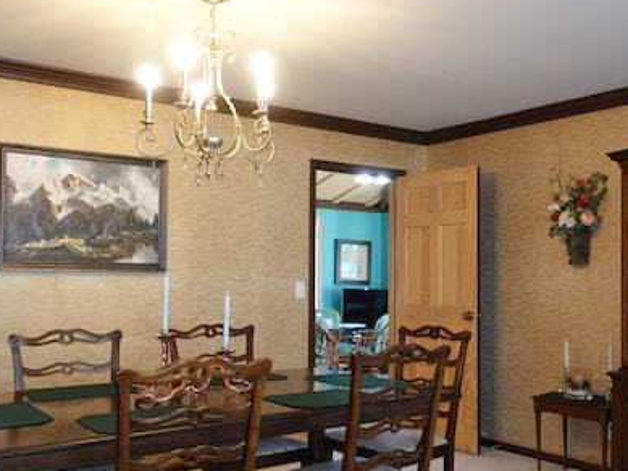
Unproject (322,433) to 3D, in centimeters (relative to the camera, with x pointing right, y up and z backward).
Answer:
(4, -96, -339)

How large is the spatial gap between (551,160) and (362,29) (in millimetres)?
2180

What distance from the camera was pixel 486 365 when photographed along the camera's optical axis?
5.40 m

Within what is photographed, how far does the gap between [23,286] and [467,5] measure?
287 centimetres

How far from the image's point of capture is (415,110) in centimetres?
519

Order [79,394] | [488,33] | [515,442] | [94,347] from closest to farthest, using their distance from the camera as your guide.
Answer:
[79,394], [488,33], [94,347], [515,442]

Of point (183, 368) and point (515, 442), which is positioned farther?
point (515, 442)

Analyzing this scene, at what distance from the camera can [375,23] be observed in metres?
3.40

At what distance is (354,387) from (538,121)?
329 cm

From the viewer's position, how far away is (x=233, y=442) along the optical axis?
2.51 meters

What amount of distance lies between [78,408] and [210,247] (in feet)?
7.33

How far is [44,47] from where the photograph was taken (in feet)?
12.5

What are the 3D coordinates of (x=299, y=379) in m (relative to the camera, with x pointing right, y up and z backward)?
(-0.07, -0.72, -3.47)

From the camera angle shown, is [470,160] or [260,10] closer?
[260,10]

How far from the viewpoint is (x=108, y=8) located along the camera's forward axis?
3.25 meters

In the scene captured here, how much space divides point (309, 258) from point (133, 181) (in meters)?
1.47

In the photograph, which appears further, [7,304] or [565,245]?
[565,245]

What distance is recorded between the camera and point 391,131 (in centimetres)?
578

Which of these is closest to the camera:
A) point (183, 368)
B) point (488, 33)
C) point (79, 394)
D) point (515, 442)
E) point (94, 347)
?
point (183, 368)

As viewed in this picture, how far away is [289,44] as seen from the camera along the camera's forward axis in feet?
12.2

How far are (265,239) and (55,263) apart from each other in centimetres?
150

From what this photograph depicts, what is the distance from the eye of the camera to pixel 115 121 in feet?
14.7

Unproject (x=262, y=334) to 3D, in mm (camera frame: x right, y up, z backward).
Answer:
(-370, -712, -5023)
